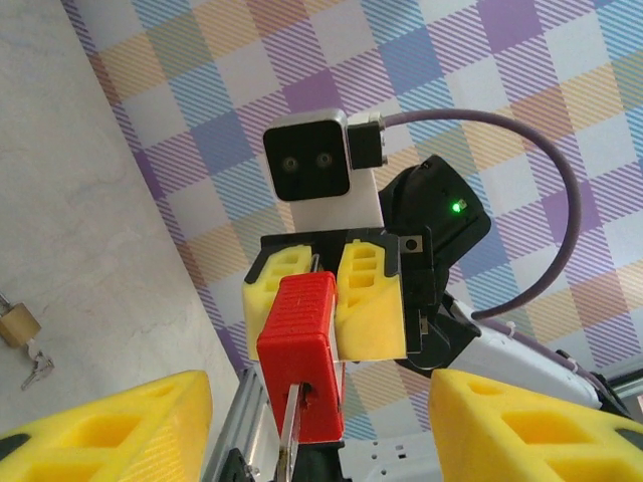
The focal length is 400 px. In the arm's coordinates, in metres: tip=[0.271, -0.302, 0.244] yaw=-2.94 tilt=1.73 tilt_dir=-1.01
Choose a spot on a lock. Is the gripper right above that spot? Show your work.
Lock: at (18, 325)
Spot straight below the gripper: left of the picture
Error right in the picture ~ -0.056 m (as if seen from straight overhead; perspective puts the point's pixel right of the landing spot)
Error up in the picture ~ 0.183 m
Picture right, in the arm's axes = (cos(yaw), sin(yaw)) = (cos(-2.94), sin(-2.94)) = (-0.980, -0.200)
Picture up, in the arm's axes = (-sin(yaw), cos(yaw)) = (0.200, -0.980)
Move = error right * picture right + error up * picture up = -0.056 * (-0.980, -0.200) + 0.183 * (0.200, -0.980) = (0.091, -0.168) m
New position = tip + move = (0.271, -0.302) + (0.091, -0.168) = (0.362, -0.470) m
Distance to move = sqrt(0.091**2 + (-0.168)**2) = 0.191 m
Lined up (within 0.02 m)? 0.191 >= 0.02, so no
